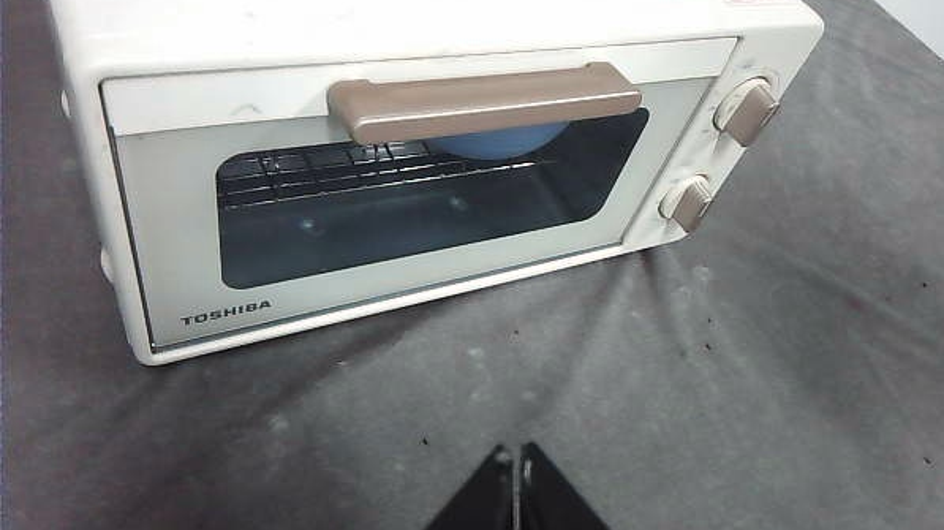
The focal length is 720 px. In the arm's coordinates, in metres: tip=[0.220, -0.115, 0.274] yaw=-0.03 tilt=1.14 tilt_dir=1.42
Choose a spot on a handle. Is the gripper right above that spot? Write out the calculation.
Handle: pixel (486, 102)
Where the gripper would land: below the image
Offset right in the image: about -0.002 m
Offset up in the image: about 0.188 m
Image right, in the arm's axes = (cos(yaw), sin(yaw)) = (cos(-0.03), sin(-0.03)) = (1.000, -0.030)
Image up, in the arm's axes = (-sin(yaw), cos(yaw)) = (0.030, 1.000)
Move = offset right * image right + offset up * image up = -0.002 * (1.000, -0.030) + 0.188 * (0.030, 1.000) = (0.004, 0.188) m
Goal = tip + move = (0.220, -0.115) + (0.004, 0.188) = (0.224, 0.073) m
Length of the move = sqrt(0.004^2 + 0.188^2) = 0.188 m
Lined up (within 0.02 m)? 0.188 >= 0.02, so no
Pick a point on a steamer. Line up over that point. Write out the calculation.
Steamer: pixel (429, 121)
Where the gripper would land: below the image
Offset right in the image: about -0.023 m
Offset up in the image: about 0.170 m
Image right, in the arm's axes = (cos(yaw), sin(yaw)) = (cos(-0.03), sin(-0.03)) = (1.000, -0.030)
Image up, in the arm's axes = (-sin(yaw), cos(yaw)) = (0.030, 1.000)
Move = offset right * image right + offset up * image up = -0.023 * (1.000, -0.030) + 0.170 * (0.030, 1.000) = (-0.018, 0.171) m
Goal = tip + move = (0.220, -0.115) + (-0.018, 0.171) = (0.202, 0.056) m
Length of the move = sqrt((-0.018)^2 + 0.171^2) = 0.172 m
Lined up already (within 0.02 m)? 0.172 >= 0.02, so no
